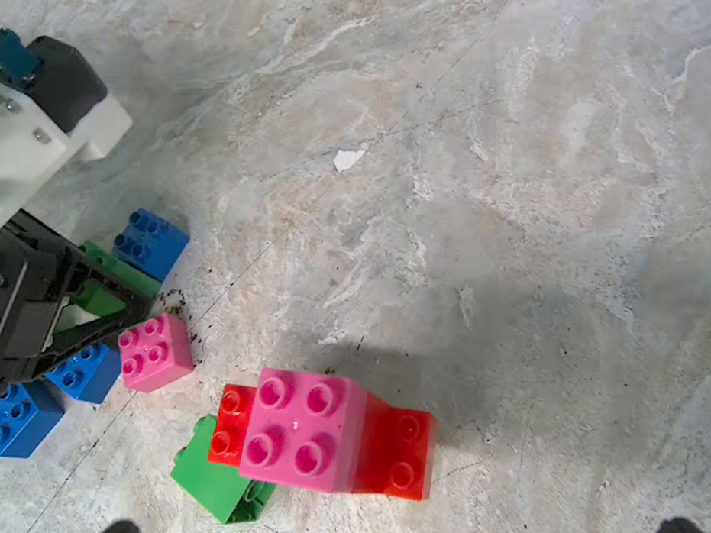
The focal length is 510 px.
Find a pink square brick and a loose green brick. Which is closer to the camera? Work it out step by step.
Pink square brick: pixel (303, 428), depth ≈ 16.0 cm
Loose green brick: pixel (214, 479), depth ≈ 24.4 cm
Depths: 16.0 < 24.4
Answer: pink square brick
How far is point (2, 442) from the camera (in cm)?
29.1
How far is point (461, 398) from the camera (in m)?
0.267
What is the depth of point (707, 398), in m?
0.244
